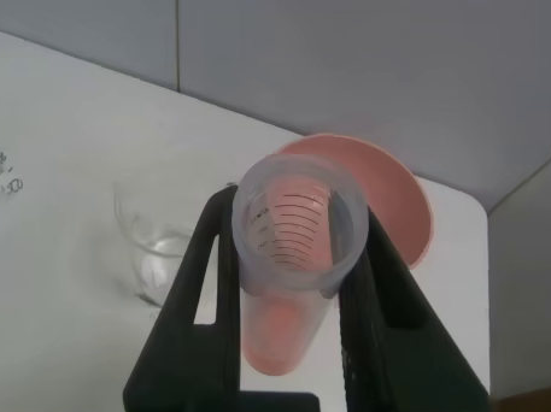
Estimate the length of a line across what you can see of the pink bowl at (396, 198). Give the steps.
Actual size ~ 13.5 cm
Edges: (313, 135), (431, 237)
Size in pixels = sqrt((431 - 313)**2 + (237 - 135)**2) = 156 px
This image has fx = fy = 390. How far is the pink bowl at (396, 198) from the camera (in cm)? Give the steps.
Distance = focal length * actual size / size in pixels = 390 * 13.5 / 156 = 33.8 cm
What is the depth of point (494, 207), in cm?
45.6
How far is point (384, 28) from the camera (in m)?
0.34
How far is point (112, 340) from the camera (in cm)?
31.1
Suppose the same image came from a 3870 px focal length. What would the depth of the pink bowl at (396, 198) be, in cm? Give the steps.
Distance = focal length * actual size / size in pixels = 3870 * 13.5 / 156 = 334.9 cm
